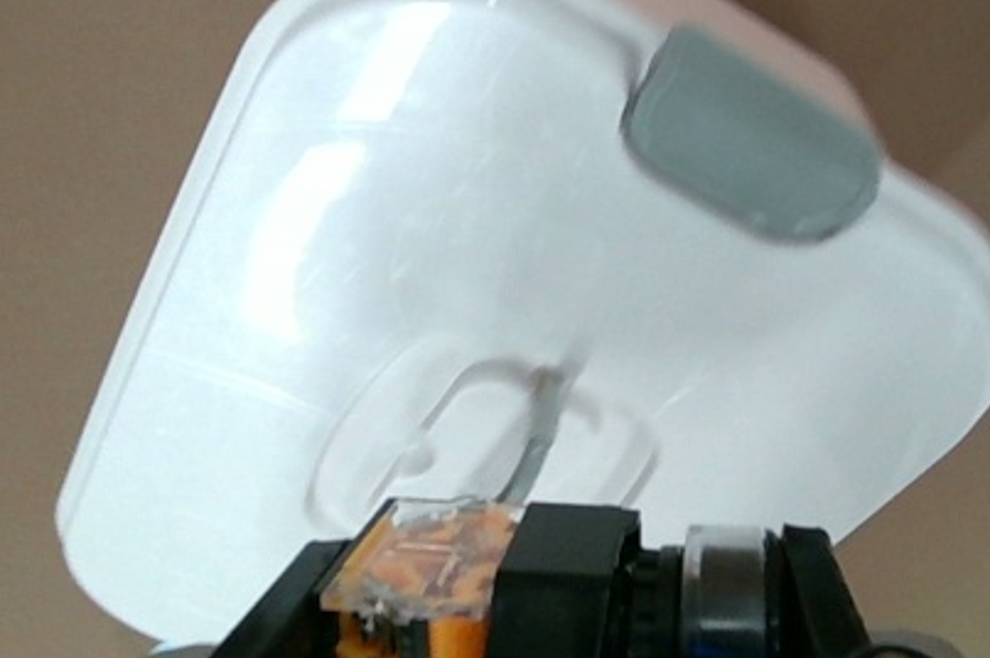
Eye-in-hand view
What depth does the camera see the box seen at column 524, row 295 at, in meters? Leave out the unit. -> 0.272
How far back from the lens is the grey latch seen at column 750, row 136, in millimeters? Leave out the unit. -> 235
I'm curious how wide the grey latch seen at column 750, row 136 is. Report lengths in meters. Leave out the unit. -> 0.038
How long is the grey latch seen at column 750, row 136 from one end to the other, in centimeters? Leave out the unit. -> 6.5
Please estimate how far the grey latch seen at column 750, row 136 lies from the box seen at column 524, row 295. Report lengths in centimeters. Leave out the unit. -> 8.1
